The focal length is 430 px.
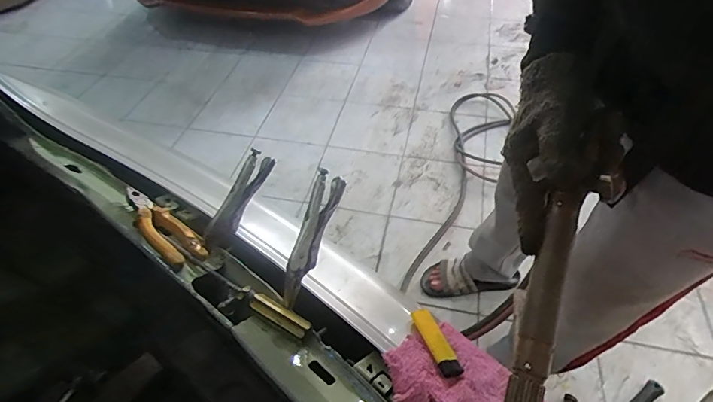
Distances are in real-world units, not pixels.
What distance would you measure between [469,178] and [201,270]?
49.84 inches

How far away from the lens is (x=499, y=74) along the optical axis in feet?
6.959

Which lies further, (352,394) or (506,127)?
(506,127)

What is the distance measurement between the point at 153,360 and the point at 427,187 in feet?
3.844

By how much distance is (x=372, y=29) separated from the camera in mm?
2557

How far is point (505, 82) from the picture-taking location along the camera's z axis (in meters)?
2.065

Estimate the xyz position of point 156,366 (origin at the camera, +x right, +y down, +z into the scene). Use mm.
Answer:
(-265, 218, 563)

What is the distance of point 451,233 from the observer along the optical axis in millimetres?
1405

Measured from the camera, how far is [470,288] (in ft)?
4.025

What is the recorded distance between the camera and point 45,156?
2.127ft

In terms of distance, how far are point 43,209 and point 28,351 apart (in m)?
0.248

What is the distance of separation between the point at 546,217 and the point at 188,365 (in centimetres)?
40.2

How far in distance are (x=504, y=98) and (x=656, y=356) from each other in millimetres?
1220

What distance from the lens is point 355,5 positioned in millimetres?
2244

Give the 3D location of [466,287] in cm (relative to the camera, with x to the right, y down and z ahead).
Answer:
(31.5, 24.6, 121.6)

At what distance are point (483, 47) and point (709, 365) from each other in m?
1.779

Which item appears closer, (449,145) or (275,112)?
(449,145)

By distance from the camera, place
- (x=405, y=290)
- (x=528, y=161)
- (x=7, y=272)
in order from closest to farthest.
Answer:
(x=528, y=161) < (x=7, y=272) < (x=405, y=290)

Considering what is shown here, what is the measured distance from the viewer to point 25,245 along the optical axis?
2.341ft

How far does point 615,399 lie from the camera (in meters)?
1.040

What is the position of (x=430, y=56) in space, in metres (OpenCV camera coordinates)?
(0.397, -0.776, 2.282)

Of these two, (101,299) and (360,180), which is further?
(360,180)

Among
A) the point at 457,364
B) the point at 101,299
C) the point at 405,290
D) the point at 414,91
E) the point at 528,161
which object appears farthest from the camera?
the point at 414,91
